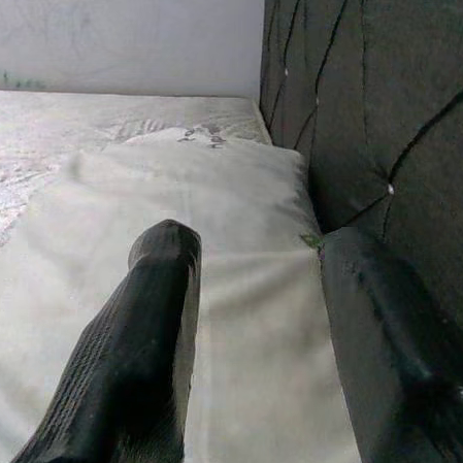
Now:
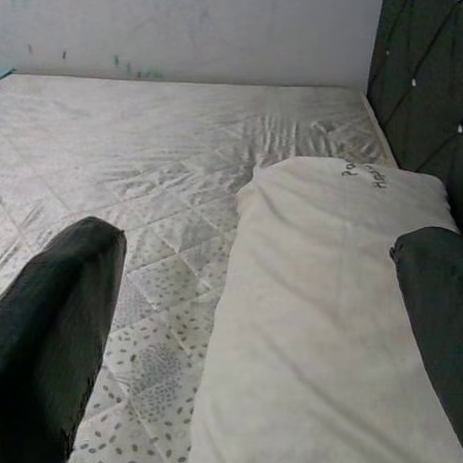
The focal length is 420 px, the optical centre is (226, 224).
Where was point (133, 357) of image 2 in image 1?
out of view
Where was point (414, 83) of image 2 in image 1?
[286, 72]
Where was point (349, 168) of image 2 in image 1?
[187, 135]
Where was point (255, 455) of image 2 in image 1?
out of view
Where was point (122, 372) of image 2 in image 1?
out of view
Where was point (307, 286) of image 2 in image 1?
[62, 239]
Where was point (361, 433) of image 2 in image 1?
hidden
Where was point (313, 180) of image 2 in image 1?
[140, 146]
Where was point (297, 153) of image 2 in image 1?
hidden
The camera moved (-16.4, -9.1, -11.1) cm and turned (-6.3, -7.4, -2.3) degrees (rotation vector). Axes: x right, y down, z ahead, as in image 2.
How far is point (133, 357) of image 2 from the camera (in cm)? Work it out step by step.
Match in image 1: out of view, so can't triangulate
Estimated depth: about 54.7 cm
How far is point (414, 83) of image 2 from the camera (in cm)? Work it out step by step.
Match in image 1: (286, 72)
Lens distortion: small
Without the rotation = (286, 72) rotated by (6.3, 7.4, 2.3) degrees = (355, 16)
Shift in y = 16 - 83 = -67 px
Pixels from centre = 16 - 224 = -208 px
Depth = (focal length * move down - pixels from centre * move ahead) / shift = (420 * (-9.1) - (-208) * (-11.1)) / (-67) = (-3822 - 2308.8) / (-67) = -6130.8 / (-67) = 91.5 cm
